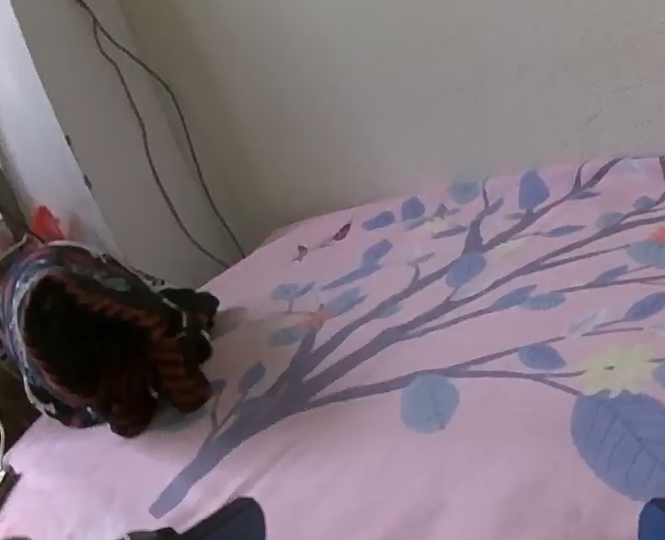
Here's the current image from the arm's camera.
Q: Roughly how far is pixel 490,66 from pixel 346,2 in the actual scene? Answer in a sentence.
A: That's roughly 14.2 cm.
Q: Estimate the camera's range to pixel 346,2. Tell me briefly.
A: Close to 47.2 cm.
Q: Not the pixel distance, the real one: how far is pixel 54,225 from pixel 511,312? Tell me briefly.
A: Close to 74.6 cm.
